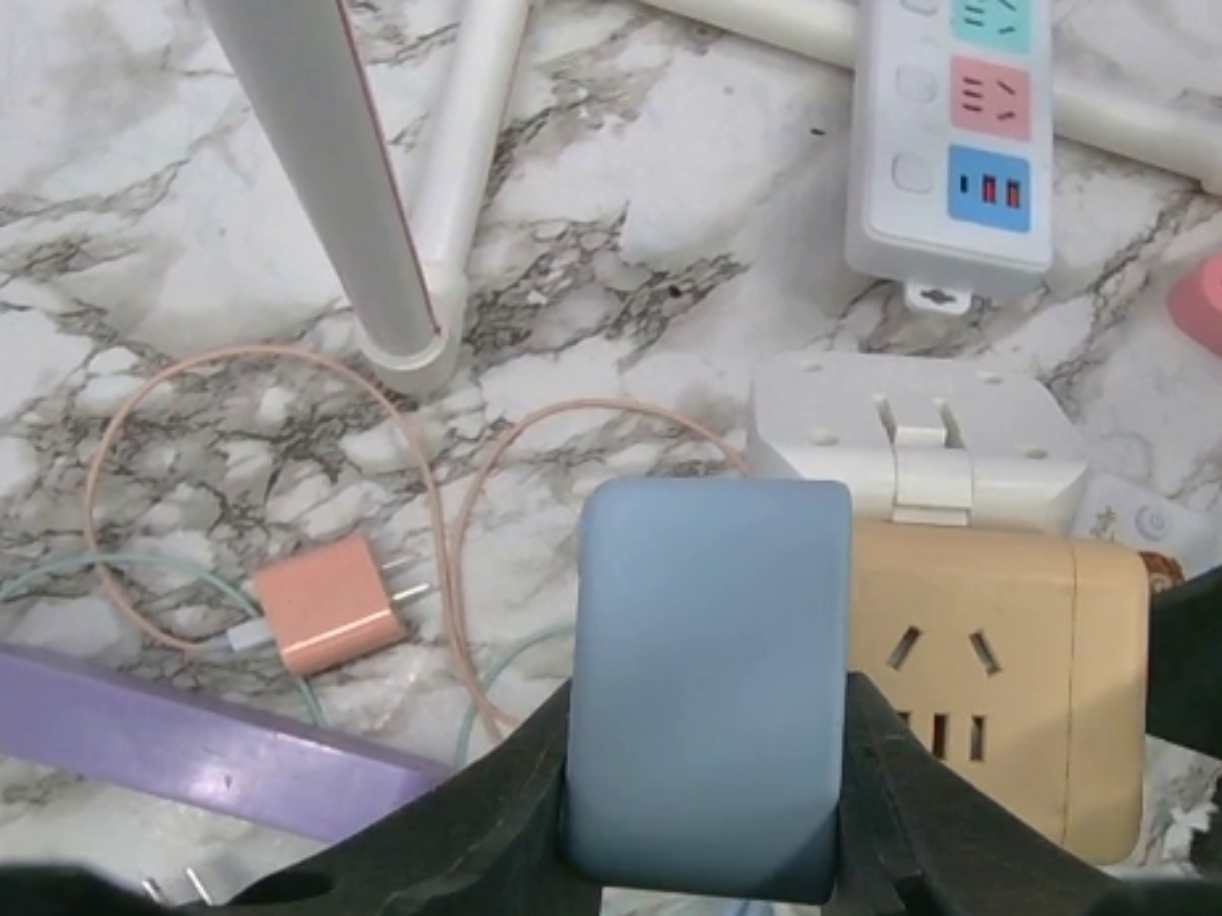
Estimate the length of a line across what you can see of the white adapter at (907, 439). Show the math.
Physical span ≈ 6.3 cm
Opposite edges: (750, 427), (1082, 453)
Apparent span = √((1082 - 750)² + (453 - 427)²) = 333 px
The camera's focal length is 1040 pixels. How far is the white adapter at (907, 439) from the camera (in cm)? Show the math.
Depth = focal length × physical span / apparent span = 1040 × 6.3 / 333 = 19.7 cm
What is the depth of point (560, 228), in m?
0.438
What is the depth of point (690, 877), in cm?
10.3
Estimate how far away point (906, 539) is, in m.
0.175
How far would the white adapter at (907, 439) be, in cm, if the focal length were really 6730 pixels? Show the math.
Depth = focal length × physical span / apparent span = 6730 × 6.3 / 333 = 127.3 cm
